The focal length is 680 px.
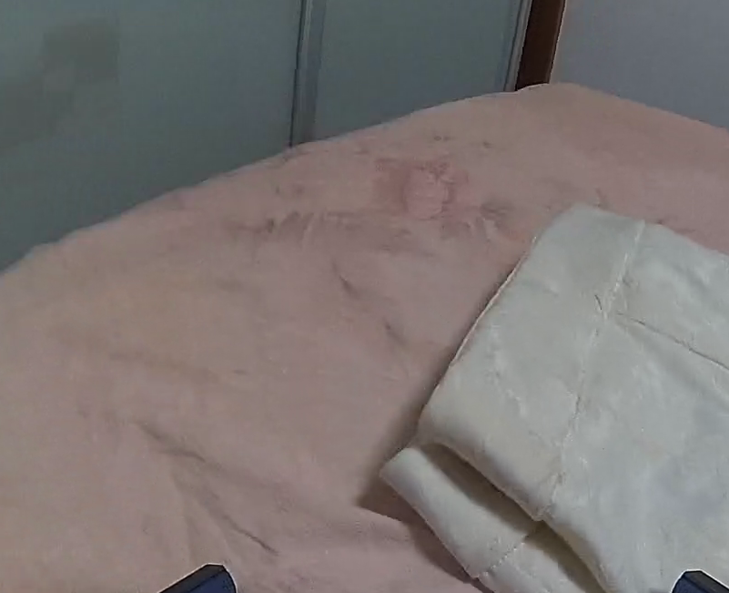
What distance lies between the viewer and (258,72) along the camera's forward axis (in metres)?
0.884

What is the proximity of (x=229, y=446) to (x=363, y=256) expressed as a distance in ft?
0.409

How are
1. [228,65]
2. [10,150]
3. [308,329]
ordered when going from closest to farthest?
[308,329], [10,150], [228,65]

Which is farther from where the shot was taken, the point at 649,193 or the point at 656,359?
the point at 649,193

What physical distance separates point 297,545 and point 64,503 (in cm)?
6.6

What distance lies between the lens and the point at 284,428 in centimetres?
19.9

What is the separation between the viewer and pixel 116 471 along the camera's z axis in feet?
0.588

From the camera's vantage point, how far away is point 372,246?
301 mm

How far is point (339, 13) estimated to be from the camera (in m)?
0.990

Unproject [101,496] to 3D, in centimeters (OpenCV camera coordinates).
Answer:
(-7.3, 5.1, 17.1)

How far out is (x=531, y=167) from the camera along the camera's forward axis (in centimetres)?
45.5

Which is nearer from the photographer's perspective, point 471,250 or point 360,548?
point 360,548

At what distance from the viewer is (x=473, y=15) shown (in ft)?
4.430

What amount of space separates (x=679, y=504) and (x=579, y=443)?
0.109 ft

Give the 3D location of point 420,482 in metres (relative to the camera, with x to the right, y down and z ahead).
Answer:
(0.014, 0.046, 0.164)

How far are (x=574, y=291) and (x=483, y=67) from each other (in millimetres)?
1372

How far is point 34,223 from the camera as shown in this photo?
66.1 cm

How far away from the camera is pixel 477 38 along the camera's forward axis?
141.3cm

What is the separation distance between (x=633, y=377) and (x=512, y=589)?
93mm

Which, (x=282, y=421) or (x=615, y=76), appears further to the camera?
(x=615, y=76)

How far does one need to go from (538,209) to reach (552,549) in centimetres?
25.8

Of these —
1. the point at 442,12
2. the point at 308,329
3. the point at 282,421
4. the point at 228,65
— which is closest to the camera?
the point at 282,421

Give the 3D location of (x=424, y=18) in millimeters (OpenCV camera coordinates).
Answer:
(96, -524, 1203)
